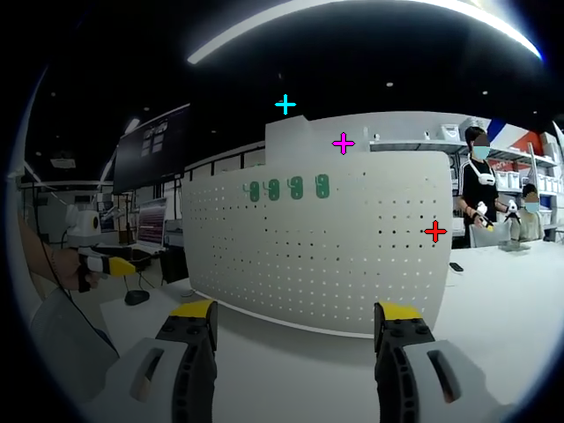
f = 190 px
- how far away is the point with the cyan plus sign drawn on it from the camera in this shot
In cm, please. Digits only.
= 263.5
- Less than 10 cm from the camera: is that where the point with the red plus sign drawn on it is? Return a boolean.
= False
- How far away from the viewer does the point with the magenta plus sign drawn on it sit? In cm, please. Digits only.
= 267.6
